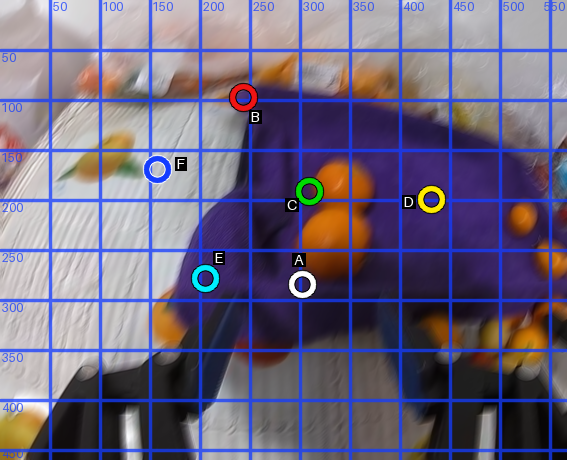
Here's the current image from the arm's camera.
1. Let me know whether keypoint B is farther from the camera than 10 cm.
Yep.
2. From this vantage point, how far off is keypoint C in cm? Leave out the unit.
21.8
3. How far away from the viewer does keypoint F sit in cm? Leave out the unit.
21.5
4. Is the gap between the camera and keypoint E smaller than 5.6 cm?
Nope.
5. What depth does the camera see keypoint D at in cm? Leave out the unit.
23.5
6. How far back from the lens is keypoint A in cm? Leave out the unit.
13.3
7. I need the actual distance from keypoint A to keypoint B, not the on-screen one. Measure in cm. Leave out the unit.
17.2
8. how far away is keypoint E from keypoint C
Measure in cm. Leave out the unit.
11.4
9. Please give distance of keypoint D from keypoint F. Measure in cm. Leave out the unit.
23.7
